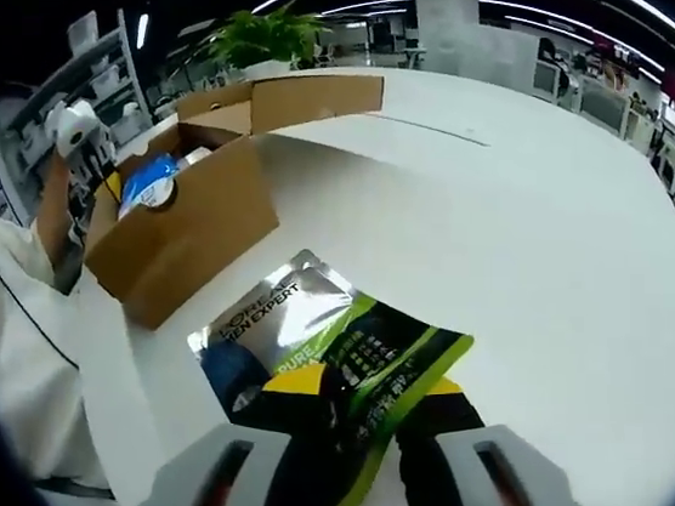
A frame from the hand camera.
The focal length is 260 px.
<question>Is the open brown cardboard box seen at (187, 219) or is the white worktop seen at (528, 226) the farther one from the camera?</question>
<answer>the white worktop</answer>
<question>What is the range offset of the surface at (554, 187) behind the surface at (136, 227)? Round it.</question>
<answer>8 centimetres</answer>
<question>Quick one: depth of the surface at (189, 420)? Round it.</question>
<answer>12 centimetres</answer>
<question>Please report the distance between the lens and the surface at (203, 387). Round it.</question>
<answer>14 centimetres</answer>
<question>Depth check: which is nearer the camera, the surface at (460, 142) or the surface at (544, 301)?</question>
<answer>the surface at (544, 301)</answer>
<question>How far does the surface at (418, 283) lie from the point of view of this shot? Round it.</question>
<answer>17 centimetres</answer>
